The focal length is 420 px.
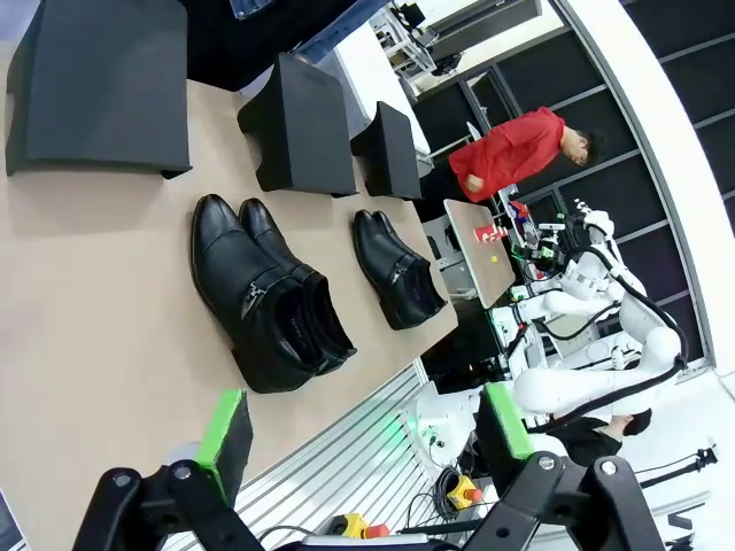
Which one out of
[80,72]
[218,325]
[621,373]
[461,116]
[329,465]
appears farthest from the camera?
[461,116]

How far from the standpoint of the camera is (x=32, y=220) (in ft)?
1.057

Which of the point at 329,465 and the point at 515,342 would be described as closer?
the point at 329,465

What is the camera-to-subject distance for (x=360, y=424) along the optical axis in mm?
904

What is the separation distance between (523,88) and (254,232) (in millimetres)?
4634

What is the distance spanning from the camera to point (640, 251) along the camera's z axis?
12.825 ft

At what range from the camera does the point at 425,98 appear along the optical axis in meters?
4.830

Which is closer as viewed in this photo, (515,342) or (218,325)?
(218,325)

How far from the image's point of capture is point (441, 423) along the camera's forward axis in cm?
105.4

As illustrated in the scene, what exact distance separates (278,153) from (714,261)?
179.28 inches

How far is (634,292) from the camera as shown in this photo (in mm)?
973

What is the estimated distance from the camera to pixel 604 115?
3.774m

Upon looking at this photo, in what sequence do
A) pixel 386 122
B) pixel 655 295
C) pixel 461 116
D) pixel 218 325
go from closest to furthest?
pixel 218 325, pixel 386 122, pixel 655 295, pixel 461 116

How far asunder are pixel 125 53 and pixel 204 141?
0.736 ft

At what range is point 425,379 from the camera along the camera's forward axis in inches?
49.46

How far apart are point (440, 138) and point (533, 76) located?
1.382 metres

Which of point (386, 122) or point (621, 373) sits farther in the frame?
point (386, 122)

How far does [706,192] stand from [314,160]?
4.410 m

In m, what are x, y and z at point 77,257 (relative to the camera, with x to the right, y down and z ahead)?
(-0.301, -0.025, 0.361)

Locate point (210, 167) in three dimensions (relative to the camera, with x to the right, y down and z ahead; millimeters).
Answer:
(-233, -172, 579)

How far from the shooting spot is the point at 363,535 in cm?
65.9

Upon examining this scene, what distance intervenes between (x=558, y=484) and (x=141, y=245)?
1.569 feet

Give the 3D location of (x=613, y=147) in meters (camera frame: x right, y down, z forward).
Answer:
(2.685, -1.458, 3.811)
